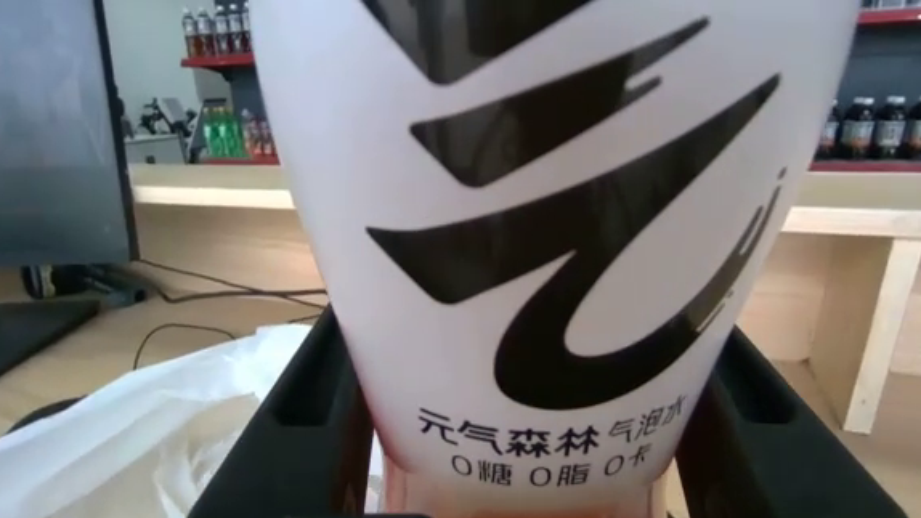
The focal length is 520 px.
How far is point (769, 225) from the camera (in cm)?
6.1
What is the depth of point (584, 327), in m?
0.06
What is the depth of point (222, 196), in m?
0.53
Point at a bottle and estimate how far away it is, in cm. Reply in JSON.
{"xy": [891, 117], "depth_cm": 151.3}
